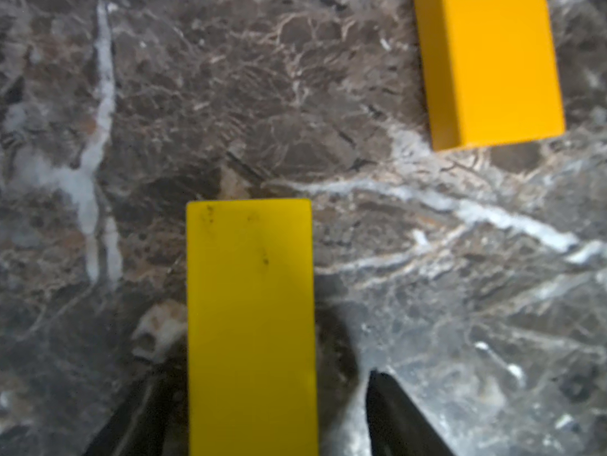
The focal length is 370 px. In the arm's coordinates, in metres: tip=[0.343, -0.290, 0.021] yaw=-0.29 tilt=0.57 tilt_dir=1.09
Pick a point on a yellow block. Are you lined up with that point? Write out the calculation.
Yellow block: at (253, 398)
Where the gripper would land: (261, 389)
Error right in the picture ~ -0.002 m
Error up in the picture ~ 0.001 m
Picture right, in the arm's axes = (cos(yaw), sin(yaw)) = (cos(-0.29), sin(-0.29)) = (0.958, -0.286)
Picture up, in the arm's axes = (-sin(yaw), cos(yaw)) = (0.286, 0.958)
Move = error right * picture right + error up * picture up = -0.002 * (0.958, -0.286) + 0.001 * (0.286, 0.958) = (-0.002, 0.002) m
Target = tip + move = (0.343, -0.290) + (-0.002, 0.002) = (0.341, -0.288) m
Length of the move = sqrt((-0.002)**2 + 0.002**2) = 0.003 m
Lined up (within 0.02 m)? 0.003 < 0.02, so yes
